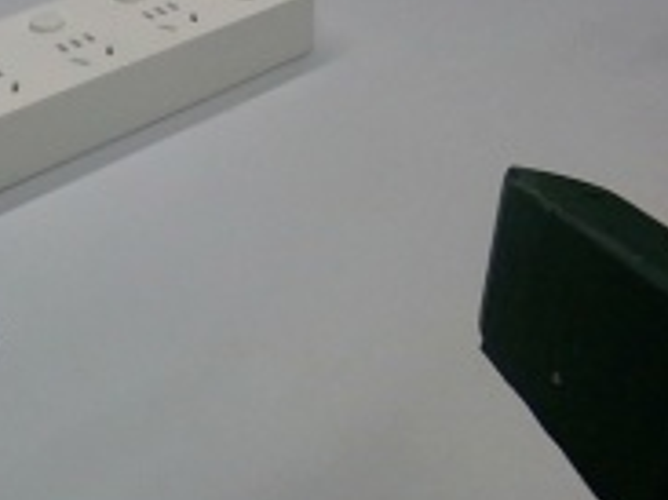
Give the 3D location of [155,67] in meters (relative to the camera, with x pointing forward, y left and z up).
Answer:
(0.308, 0.071, 0.073)

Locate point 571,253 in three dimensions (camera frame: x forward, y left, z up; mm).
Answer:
(98, -26, 0)

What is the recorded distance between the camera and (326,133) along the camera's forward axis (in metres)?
0.329

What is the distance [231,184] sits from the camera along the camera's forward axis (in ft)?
0.976

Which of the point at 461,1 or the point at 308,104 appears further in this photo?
the point at 461,1

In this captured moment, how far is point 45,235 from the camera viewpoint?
0.874ft

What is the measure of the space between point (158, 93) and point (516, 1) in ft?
0.688

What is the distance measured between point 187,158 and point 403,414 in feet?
0.452

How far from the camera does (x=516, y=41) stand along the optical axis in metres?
0.399

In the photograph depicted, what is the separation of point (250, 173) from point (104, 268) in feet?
0.240

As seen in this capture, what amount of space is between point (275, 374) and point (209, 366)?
1.9 centimetres

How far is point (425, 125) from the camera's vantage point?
339 mm

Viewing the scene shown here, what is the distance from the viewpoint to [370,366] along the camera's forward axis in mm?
239

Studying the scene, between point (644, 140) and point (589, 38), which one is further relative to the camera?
point (589, 38)

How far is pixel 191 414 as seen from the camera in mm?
218

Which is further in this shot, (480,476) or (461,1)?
(461,1)

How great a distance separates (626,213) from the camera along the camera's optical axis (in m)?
0.101

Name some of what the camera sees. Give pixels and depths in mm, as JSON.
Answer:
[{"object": "power strip", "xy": [89, 52], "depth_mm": 303}]
